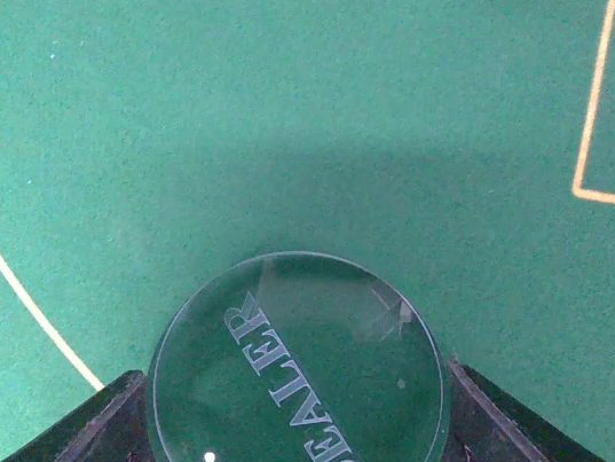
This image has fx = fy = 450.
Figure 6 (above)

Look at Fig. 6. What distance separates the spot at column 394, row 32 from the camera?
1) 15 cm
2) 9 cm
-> 2
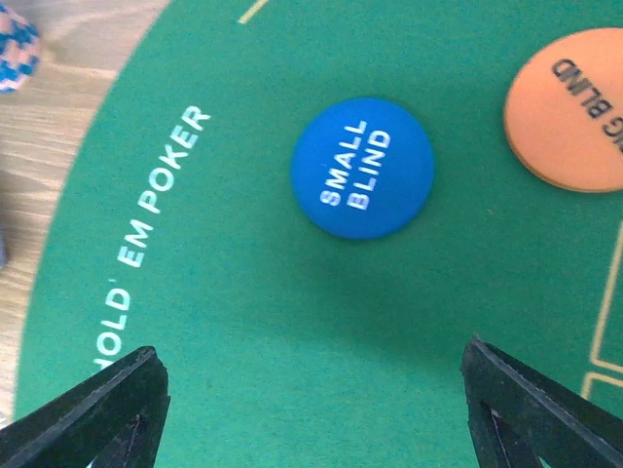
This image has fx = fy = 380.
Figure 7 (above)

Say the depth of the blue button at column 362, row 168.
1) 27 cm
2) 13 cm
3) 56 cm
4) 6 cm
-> 2
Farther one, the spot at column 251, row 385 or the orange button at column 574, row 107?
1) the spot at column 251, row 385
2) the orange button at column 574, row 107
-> 1
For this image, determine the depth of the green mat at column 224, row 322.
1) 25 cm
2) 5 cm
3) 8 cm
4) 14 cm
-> 4
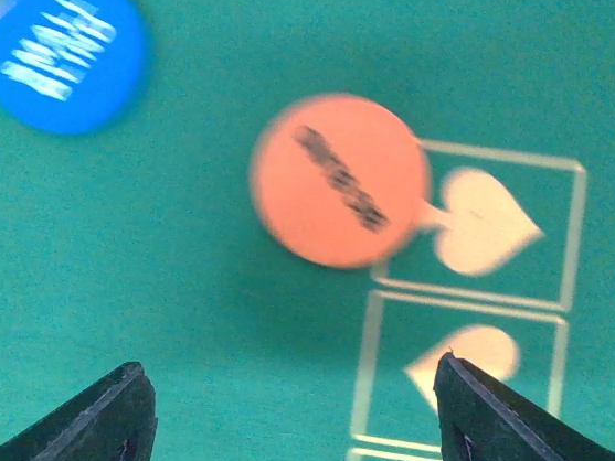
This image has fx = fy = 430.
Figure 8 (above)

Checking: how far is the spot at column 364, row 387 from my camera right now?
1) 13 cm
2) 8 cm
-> 1
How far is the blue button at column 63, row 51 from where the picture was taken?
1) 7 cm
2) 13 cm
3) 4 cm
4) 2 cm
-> 2
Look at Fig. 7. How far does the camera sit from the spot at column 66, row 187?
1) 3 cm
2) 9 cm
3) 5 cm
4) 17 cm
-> 4
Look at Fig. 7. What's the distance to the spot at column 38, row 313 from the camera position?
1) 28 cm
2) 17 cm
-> 2
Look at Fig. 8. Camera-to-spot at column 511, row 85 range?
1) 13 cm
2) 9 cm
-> 1
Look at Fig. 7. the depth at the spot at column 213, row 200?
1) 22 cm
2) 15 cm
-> 2
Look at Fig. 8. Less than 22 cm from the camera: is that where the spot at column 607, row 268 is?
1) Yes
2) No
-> 1
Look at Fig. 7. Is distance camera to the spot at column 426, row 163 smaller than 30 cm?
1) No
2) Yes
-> 2
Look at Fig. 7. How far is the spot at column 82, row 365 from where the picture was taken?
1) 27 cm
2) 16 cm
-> 2
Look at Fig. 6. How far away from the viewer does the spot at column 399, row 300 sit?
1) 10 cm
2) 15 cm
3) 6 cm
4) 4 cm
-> 1
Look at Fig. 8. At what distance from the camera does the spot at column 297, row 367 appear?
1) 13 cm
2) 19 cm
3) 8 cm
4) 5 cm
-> 1
